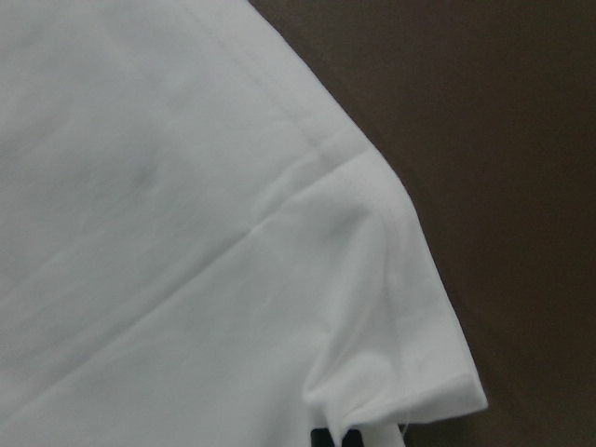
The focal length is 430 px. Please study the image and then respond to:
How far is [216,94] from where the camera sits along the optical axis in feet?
0.589

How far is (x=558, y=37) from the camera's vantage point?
182 mm

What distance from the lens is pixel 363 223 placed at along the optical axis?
167 millimetres

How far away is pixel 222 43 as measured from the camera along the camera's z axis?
0.596 ft

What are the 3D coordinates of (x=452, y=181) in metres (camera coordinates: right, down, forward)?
(0.063, -0.017, 0.177)

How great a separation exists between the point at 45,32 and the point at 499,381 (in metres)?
0.238

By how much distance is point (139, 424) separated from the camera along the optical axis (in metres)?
0.169

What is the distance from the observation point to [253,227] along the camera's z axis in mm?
173

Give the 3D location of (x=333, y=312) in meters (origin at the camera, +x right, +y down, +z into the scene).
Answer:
(0.013, 0.034, 0.163)

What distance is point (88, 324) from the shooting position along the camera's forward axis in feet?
0.569

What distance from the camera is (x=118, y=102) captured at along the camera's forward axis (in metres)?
0.181

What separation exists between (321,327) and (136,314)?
75 mm

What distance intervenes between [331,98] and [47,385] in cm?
16.4

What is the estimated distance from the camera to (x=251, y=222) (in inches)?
6.83

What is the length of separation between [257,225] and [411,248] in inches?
2.40

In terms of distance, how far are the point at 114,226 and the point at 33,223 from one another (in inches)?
1.35

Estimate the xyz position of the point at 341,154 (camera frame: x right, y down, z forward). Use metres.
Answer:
(0.017, -0.028, 0.175)
